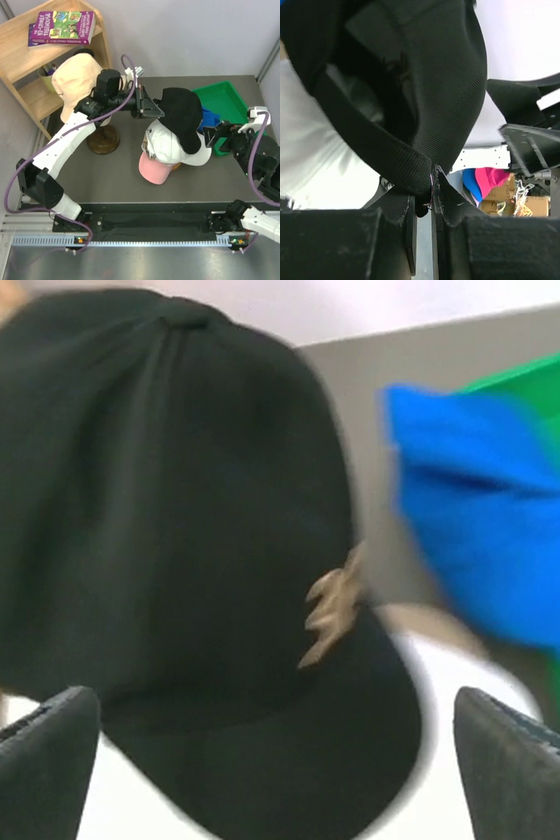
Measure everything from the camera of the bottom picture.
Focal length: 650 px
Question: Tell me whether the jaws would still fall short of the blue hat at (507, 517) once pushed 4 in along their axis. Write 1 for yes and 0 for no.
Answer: 1

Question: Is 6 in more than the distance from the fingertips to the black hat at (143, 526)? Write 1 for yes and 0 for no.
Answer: 1

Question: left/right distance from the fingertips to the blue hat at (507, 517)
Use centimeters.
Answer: right by 13.9 cm

